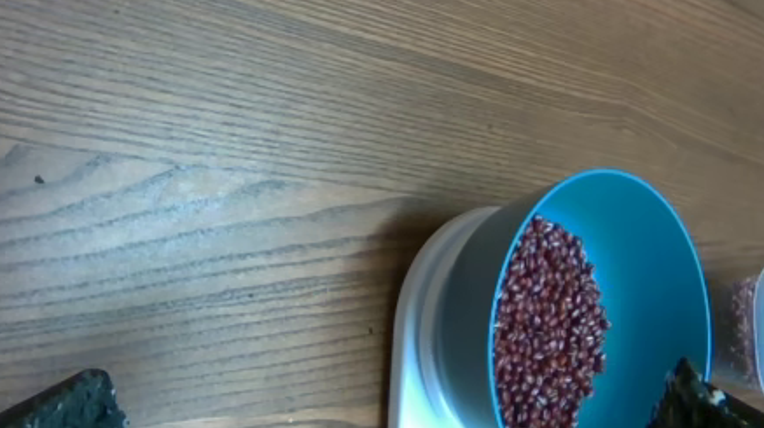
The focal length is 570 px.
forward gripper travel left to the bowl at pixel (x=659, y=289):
20.9 cm.
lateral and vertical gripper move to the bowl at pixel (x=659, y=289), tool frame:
Right by 15.5 cm and down by 12.2 cm.
